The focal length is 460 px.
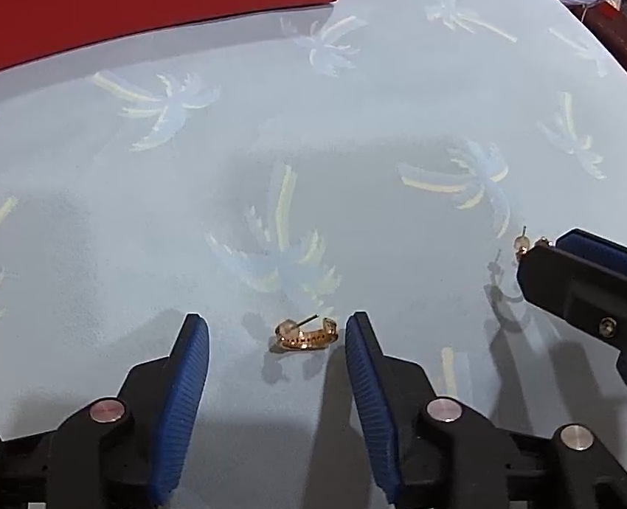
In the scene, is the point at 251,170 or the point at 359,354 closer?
the point at 359,354

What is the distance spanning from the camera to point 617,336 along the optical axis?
9.8 centimetres

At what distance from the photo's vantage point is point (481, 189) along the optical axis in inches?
6.73

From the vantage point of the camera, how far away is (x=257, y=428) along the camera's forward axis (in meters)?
0.121

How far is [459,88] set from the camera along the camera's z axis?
0.195m

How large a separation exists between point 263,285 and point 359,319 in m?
0.035

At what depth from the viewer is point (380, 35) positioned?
0.202m

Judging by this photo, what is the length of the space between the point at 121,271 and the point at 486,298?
0.122m

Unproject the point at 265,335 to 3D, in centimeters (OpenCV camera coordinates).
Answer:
(-1.4, 2.4, 13.3)

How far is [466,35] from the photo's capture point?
0.216 metres

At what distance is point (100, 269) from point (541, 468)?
13.0cm

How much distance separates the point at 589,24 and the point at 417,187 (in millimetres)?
1069

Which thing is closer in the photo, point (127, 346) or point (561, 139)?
point (127, 346)

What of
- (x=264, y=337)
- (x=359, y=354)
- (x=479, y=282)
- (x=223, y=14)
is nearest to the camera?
(x=359, y=354)

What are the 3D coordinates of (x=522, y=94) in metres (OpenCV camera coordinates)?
(0.108, -0.078, 0.203)

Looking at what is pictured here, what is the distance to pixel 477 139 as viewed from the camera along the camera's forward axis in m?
0.183

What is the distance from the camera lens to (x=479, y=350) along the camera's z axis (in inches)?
5.59

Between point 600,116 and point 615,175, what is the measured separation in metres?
0.043

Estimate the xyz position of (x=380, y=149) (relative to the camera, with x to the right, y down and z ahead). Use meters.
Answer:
(0.026, -0.040, 0.170)

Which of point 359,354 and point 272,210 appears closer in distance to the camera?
point 359,354

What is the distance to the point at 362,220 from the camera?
0.155 meters

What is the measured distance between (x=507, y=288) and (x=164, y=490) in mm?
130

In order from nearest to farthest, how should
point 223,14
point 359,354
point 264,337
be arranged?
1. point 359,354
2. point 264,337
3. point 223,14
